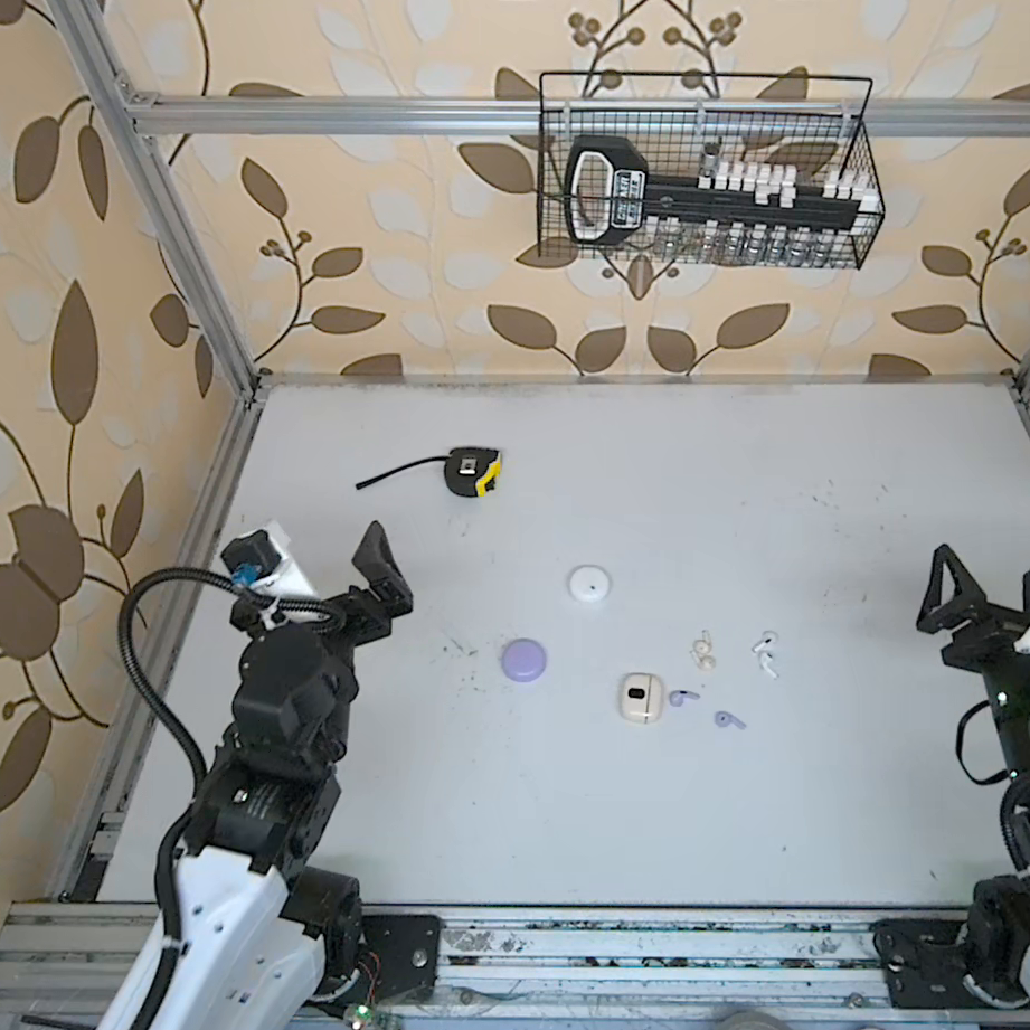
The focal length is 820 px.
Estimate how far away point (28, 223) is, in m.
0.809
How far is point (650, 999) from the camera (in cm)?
74.1
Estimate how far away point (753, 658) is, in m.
0.942
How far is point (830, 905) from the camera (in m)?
0.789
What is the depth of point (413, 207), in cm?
103.8
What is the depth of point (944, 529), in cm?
107.4
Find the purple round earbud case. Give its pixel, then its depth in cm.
(522, 660), 94.0 cm
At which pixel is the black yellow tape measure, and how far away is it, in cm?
(466, 471), 107.7 cm
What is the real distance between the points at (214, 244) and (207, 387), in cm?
21.1
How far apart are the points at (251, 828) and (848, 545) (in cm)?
76.2
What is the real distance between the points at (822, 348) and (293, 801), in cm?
94.4
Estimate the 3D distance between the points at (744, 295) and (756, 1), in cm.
38.3
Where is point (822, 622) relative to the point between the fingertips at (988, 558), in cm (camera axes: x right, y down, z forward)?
-8.4, 10.2, 22.9
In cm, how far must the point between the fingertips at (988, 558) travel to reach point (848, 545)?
30.6
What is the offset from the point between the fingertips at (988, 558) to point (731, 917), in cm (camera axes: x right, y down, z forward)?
-22.6, 34.4, 3.4
